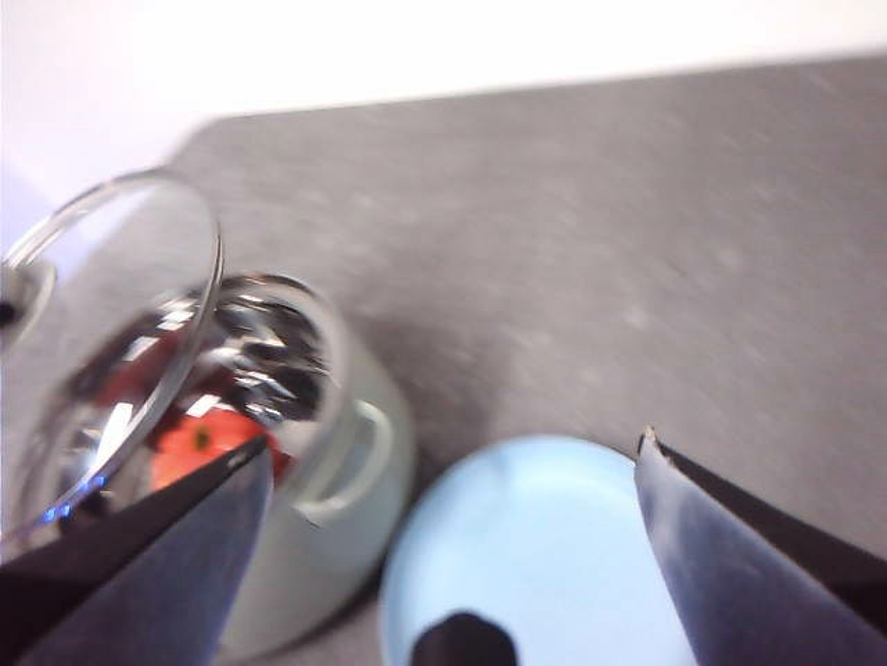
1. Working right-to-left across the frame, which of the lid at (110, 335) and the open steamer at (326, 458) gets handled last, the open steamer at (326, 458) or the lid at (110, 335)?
the lid
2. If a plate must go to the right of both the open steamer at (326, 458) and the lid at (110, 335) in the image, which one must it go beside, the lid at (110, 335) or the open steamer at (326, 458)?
the open steamer
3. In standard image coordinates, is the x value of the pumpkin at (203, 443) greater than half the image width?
no
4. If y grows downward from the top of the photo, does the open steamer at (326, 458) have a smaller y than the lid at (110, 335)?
no
